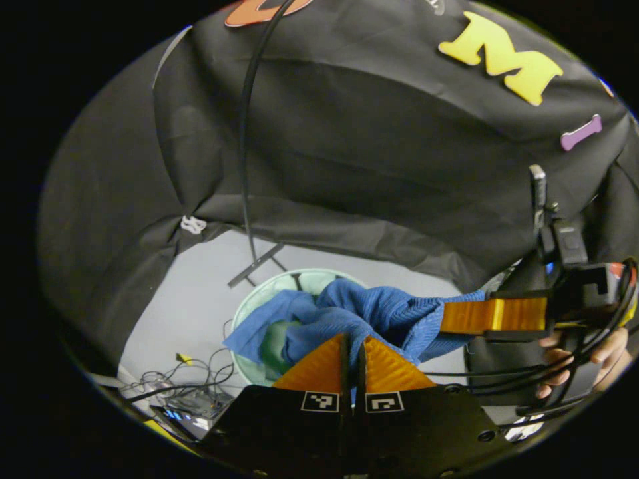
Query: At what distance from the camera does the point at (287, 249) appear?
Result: approx. 40.3 in
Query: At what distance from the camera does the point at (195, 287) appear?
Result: approx. 32.7 in
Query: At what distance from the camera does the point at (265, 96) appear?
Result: approx. 16.1 in
